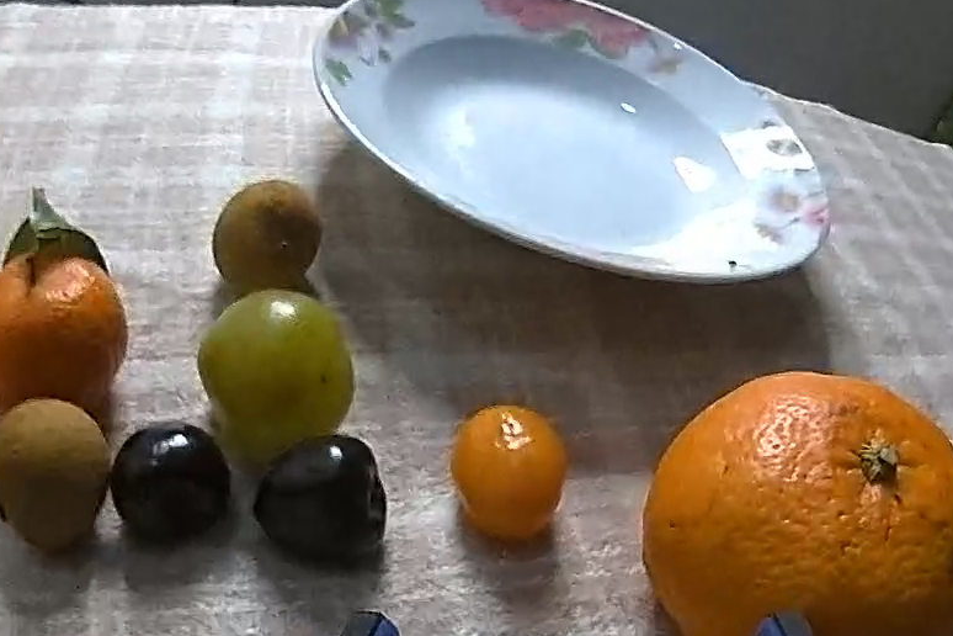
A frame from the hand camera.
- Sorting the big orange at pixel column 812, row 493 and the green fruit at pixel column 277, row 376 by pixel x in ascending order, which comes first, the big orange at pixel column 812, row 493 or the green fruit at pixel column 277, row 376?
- The green fruit.
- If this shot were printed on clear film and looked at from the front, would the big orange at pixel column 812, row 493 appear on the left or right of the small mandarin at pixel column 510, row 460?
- Right.
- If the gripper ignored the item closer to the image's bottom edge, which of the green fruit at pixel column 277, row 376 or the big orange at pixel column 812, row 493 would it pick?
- The green fruit.
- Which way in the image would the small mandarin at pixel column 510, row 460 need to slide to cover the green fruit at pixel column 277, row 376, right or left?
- Left.
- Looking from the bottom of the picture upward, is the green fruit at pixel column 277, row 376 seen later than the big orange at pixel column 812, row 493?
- Yes.
